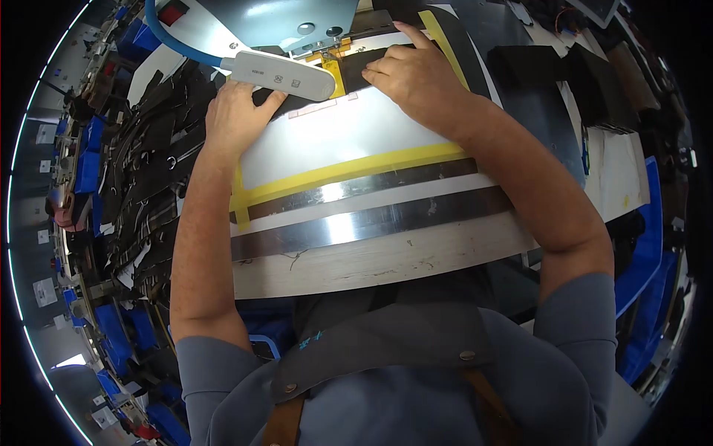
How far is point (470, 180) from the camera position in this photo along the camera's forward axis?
0.257 metres

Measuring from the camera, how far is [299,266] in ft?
1.019

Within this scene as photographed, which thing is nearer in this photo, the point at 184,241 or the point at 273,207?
the point at 184,241

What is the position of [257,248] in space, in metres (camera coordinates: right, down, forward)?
(-0.166, 0.036, 0.358)

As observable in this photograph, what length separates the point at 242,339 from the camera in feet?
0.804

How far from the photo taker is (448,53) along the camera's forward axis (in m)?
0.238

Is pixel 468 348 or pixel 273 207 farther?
pixel 273 207

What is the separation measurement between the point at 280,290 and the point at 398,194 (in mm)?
217

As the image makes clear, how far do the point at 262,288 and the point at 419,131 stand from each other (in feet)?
1.039

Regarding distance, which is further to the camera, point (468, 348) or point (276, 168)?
point (276, 168)

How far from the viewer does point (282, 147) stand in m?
0.287

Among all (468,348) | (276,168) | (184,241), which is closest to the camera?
(468,348)

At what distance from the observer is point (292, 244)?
352mm

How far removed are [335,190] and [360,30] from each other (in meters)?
0.247

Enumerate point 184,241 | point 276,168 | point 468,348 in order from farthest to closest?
point 276,168 → point 184,241 → point 468,348

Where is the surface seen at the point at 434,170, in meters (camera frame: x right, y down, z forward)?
(0.097, -0.070, 0.265)

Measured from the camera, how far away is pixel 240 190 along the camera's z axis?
0.984 feet

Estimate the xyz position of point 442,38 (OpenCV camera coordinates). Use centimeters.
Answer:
(12.8, -27.9, 23.3)

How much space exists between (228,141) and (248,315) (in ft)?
1.965

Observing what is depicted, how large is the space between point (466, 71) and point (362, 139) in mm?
187

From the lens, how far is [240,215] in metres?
0.305

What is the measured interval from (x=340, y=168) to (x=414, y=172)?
3.62 inches

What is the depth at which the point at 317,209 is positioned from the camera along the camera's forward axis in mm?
290
